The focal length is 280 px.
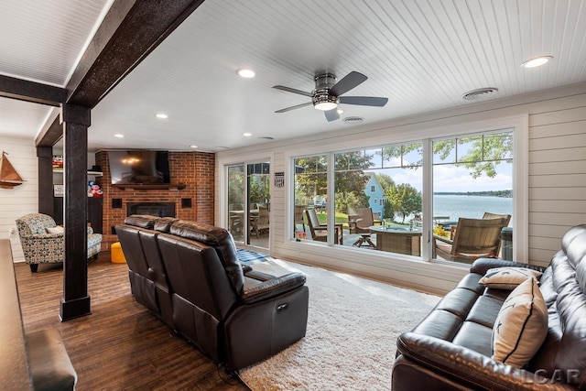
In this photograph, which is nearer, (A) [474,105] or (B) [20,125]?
(A) [474,105]

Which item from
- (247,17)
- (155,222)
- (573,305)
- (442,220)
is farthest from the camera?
(442,220)

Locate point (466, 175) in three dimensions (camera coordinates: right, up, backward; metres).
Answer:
(2.29, 0.27, -3.69)

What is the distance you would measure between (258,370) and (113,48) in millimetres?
2406

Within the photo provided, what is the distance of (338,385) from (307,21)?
2457 millimetres

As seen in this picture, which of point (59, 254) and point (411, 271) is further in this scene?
point (59, 254)

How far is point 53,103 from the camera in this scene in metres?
2.81

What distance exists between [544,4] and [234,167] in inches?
243

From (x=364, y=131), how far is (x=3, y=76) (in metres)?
4.23

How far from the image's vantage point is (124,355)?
229 centimetres

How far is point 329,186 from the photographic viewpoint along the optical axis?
5102 millimetres

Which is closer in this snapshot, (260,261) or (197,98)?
(197,98)

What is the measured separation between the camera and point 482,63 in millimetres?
2381

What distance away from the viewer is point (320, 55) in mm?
2225

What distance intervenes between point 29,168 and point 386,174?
676 centimetres

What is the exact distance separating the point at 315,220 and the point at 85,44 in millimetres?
4206

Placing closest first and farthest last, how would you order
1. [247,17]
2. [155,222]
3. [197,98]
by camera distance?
1. [247,17]
2. [155,222]
3. [197,98]

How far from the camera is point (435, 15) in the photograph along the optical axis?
1.74m

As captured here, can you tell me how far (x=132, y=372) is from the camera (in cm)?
208

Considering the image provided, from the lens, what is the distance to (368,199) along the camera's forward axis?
4715mm

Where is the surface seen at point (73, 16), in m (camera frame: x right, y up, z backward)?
(-1.35, 1.10, -1.72)

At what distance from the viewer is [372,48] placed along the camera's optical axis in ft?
7.05

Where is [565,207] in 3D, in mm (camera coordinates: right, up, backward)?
(2806, -123, -2875)
